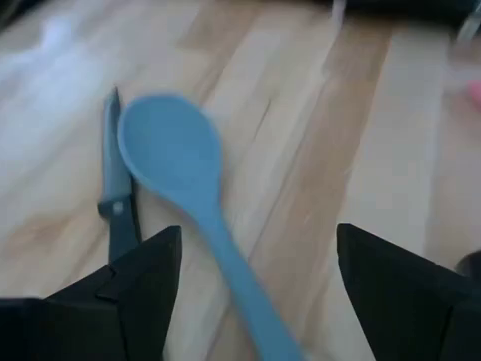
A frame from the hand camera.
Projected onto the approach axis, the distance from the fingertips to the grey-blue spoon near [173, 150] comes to 88 mm.
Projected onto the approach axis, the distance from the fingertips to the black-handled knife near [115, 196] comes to 73 mm.
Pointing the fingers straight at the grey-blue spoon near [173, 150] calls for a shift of 45 mm left and 9 mm up.
